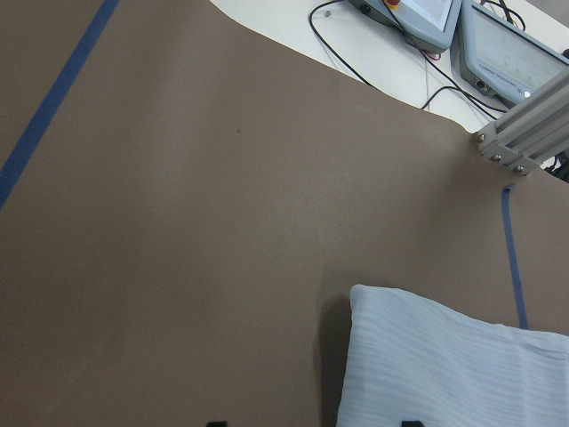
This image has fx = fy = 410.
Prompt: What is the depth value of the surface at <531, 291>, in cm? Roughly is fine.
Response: Approximately 38 cm.

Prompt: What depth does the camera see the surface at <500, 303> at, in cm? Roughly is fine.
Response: Around 35 cm.

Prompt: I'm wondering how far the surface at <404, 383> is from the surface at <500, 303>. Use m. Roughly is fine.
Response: I'd say 0.15 m.

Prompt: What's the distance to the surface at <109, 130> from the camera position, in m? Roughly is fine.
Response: 0.27 m or so.

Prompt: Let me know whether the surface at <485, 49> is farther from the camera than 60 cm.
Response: yep

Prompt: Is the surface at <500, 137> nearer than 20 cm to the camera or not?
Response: nope

